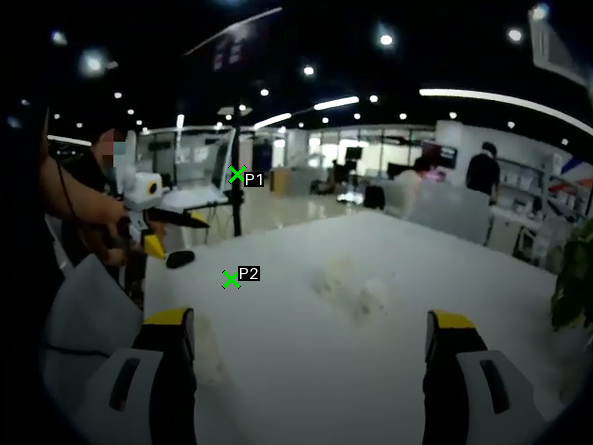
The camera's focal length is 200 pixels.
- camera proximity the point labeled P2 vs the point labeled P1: the point labeled P2
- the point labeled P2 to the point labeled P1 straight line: 0.50 meters
